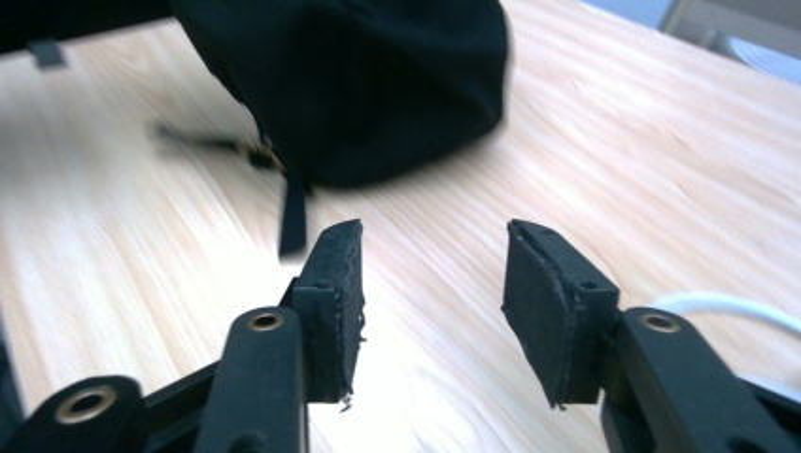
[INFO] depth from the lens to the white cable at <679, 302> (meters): 0.213
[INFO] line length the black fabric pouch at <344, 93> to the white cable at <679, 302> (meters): 0.211
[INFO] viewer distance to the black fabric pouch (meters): 0.229
